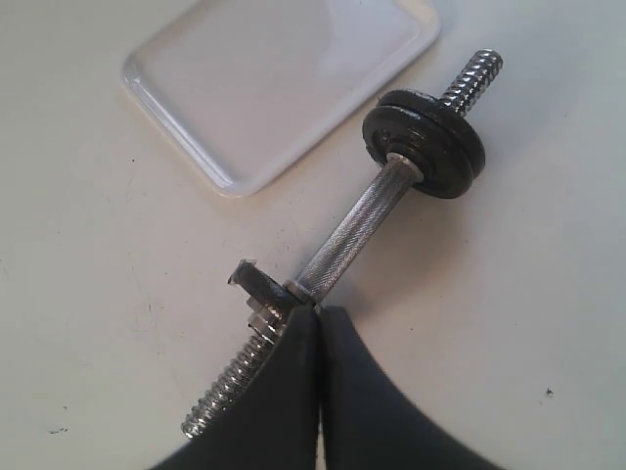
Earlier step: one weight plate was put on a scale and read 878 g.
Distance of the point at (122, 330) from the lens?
Roughly 38.3 cm
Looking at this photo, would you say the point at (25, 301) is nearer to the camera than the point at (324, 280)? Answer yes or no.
No
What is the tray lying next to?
A dumbbell
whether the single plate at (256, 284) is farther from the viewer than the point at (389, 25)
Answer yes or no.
No
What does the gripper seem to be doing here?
Handling a dumbbell, perhaps its weights
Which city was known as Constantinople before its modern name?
Istanbul
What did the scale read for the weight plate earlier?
878 g
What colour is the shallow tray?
White
